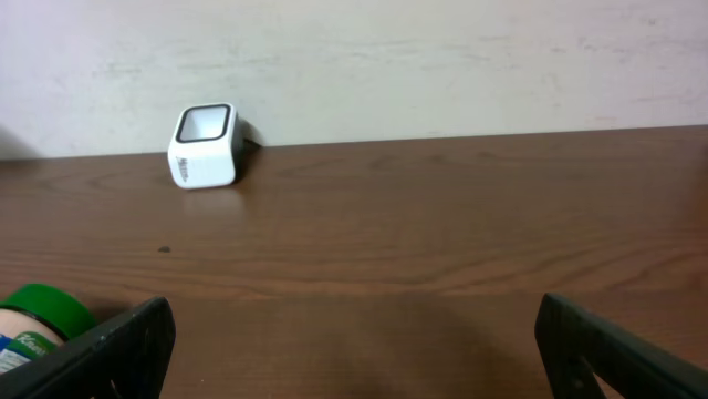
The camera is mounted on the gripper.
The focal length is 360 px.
What is the projected distance from the fingertips to the jar along the approach direction in mm? 119 mm
distance left right from fingers to the jar in mm? left by 215 mm
